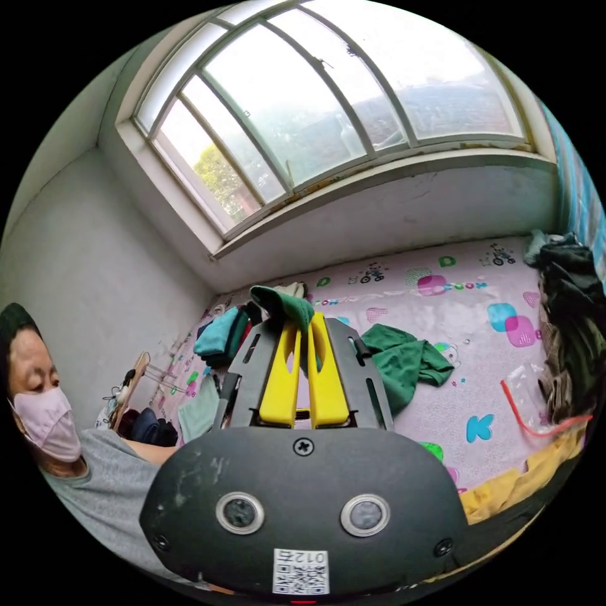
Prompt: Work out how far pixel <425, 275> is from the camera's viewpoint.
(A) 3ft (B) 1ft
Response: (A) 3ft

Prompt: Say which is nearer to the lens: pixel <184, 372> or pixel <308, 168>.
(A) pixel <184, 372> (B) pixel <308, 168>
Response: (B) pixel <308, 168>

Prompt: Let me know the depth of pixel <226, 276>.
(A) 6ft (B) 9ft (C) 4ft
Response: (A) 6ft

Prompt: Is it pixel <343, 308> or pixel <160, 394> that's closer to the camera?
(A) pixel <343, 308> (B) pixel <160, 394>
Response: (A) pixel <343, 308>

Prompt: how far away is pixel <425, 275> from pixel <308, 168>
(A) 3ft (B) 2ft
Response: (A) 3ft

Prompt: Range to pixel <189, 187>?
(A) 3ft (B) 4ft (C) 2ft (D) 1ft
Response: (B) 4ft

